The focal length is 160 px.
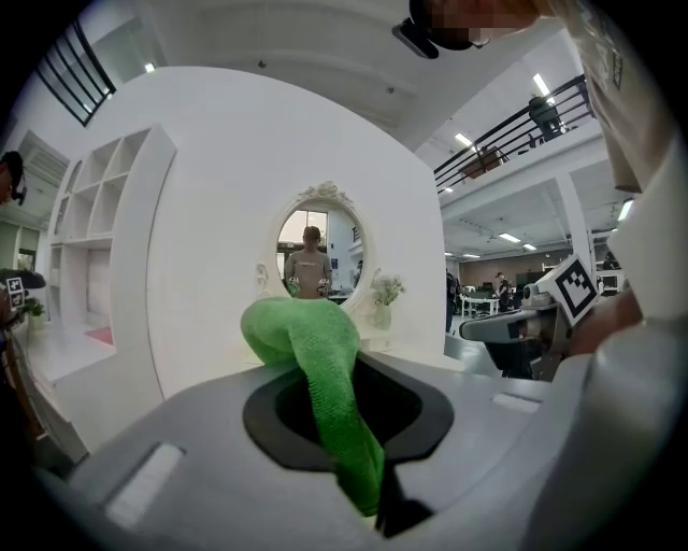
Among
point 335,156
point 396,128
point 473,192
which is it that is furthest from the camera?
point 396,128

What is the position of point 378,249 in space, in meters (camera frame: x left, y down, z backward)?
(-0.208, -0.133, -0.920)

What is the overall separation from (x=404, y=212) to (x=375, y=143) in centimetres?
58.7

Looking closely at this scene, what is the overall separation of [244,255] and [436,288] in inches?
48.68

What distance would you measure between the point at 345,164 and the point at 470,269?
7815 millimetres

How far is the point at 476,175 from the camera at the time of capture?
94.16 inches

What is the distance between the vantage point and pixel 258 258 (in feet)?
2.363

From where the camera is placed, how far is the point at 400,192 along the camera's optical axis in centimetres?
103.8

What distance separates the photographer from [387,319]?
827 mm

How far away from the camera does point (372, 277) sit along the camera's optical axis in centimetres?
88.5

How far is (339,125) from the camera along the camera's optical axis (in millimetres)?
937

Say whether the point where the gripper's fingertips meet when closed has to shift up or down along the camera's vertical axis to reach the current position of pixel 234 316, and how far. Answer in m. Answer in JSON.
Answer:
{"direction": "down", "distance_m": 0.159}

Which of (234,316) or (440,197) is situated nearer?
(234,316)

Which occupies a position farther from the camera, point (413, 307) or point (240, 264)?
point (413, 307)

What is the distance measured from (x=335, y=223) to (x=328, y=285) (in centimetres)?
34.7

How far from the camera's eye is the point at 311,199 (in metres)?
0.805

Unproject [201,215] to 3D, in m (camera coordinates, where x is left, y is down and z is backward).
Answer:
(0.731, -0.291, -0.656)

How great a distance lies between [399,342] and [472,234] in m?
5.002

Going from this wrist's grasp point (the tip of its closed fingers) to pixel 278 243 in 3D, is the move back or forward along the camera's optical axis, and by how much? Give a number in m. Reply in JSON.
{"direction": "forward", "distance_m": 0.646}

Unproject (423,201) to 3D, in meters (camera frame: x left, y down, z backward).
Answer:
(-0.616, -0.542, -1.120)

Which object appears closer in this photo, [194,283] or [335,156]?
[194,283]

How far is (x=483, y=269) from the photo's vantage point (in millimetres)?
5736

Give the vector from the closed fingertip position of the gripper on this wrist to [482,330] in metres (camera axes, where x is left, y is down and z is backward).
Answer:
(-0.177, 0.025, -0.060)

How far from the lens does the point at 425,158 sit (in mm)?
4338

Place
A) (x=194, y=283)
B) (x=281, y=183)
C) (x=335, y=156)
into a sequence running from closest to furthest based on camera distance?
(x=194, y=283), (x=281, y=183), (x=335, y=156)

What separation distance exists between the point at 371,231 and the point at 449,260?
6877mm

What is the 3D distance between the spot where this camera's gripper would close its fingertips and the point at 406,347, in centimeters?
83.9
